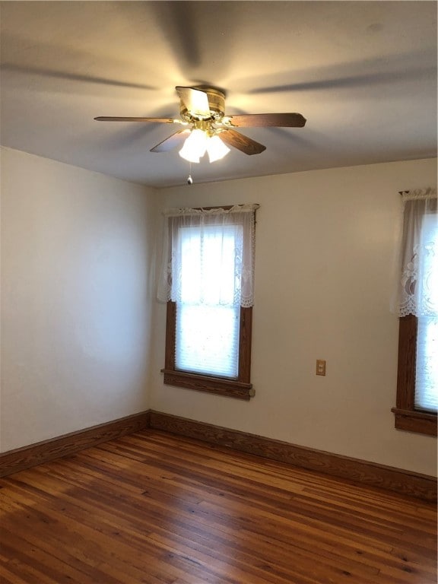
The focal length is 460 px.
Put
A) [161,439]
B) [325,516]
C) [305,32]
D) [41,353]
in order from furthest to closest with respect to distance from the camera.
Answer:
1. [161,439]
2. [41,353]
3. [325,516]
4. [305,32]

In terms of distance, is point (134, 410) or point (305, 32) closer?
point (305, 32)

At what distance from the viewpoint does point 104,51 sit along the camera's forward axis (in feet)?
6.24

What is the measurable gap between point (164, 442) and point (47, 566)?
194 cm

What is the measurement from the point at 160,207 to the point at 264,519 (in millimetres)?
3035

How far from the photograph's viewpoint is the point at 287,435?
3830mm

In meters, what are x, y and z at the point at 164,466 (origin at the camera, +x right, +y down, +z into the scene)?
(-0.44, 1.40, 3.67)

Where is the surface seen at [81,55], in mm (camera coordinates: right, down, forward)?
(-585, -1006, 1950)

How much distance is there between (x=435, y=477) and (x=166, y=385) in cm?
247

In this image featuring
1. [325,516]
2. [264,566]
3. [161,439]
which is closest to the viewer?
[264,566]

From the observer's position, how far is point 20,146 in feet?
10.8

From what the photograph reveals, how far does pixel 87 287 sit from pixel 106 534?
80.1 inches

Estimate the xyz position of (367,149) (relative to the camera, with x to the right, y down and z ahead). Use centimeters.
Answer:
(101, -97, 311)

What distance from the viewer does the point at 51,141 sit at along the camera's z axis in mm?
3176

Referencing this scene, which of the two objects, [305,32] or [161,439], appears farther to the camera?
[161,439]

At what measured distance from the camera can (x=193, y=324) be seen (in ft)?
14.3

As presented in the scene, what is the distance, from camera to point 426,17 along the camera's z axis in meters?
1.60

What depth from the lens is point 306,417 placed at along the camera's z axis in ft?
12.3

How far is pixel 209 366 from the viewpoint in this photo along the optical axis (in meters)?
4.25

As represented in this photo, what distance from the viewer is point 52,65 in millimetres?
2045

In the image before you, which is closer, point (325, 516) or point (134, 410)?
point (325, 516)

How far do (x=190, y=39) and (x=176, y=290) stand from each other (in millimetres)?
2806

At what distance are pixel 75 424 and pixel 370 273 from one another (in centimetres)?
274
